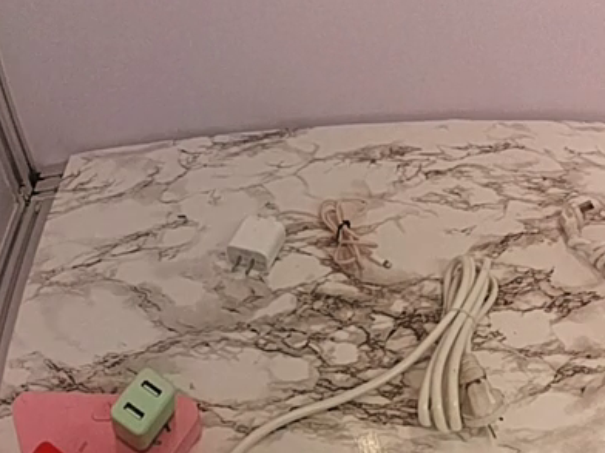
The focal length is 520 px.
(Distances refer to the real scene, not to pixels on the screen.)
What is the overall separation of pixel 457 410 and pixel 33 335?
0.360 metres

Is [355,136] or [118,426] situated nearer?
[118,426]

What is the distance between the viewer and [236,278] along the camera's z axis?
46.3 cm

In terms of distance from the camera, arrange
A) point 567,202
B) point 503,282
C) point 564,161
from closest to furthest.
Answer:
point 503,282
point 567,202
point 564,161

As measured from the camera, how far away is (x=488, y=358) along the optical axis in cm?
39.2

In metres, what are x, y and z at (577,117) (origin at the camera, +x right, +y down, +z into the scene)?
(0.404, -0.170, 0.691)

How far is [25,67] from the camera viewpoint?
545 mm

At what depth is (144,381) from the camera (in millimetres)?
295

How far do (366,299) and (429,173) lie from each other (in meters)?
0.204

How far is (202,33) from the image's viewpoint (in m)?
0.559

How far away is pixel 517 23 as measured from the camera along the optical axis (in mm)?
587

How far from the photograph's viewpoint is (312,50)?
0.591 metres

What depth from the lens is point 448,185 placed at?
559 mm

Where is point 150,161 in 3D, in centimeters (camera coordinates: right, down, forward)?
(-18.1, -7.9, 60.4)

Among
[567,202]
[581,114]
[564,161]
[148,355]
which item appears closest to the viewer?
[148,355]

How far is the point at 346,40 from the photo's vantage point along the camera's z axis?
1.928 feet

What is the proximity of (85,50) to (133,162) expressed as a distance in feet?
0.482

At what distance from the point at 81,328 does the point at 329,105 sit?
0.395 meters

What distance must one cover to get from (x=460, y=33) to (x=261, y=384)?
1.548 feet

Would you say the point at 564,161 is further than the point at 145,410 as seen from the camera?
Yes

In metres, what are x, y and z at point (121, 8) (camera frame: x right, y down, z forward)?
(-0.203, -0.241, 0.522)

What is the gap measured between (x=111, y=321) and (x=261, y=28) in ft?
1.156
